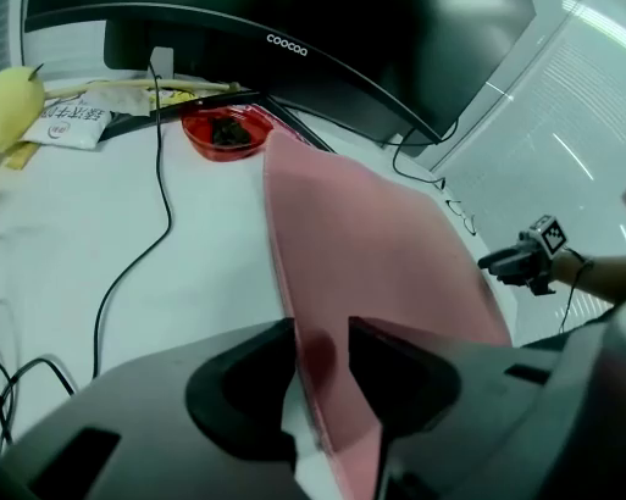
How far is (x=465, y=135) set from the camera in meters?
0.509

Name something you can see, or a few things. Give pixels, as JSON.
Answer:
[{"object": "dark monitor", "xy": [291, 28]}]

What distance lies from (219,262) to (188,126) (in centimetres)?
14.3

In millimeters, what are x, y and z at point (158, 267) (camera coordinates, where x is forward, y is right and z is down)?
(89, -89, 12)

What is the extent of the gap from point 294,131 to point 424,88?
0.654 feet

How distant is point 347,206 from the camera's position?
18.1 centimetres

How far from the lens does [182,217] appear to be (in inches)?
4.31

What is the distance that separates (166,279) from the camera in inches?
3.50

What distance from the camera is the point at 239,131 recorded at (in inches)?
5.90

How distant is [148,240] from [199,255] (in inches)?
1.34

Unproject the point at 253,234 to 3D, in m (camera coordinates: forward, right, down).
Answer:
(0.132, -0.044, -0.011)

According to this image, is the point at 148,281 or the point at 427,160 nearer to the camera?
the point at 148,281

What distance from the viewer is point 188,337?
0.270 feet

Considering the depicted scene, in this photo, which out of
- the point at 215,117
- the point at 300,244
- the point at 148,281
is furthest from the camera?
the point at 215,117

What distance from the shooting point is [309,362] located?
10.8 cm

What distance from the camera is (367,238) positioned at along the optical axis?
16.6 centimetres

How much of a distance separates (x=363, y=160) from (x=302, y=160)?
0.588 ft

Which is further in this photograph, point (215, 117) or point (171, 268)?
point (215, 117)
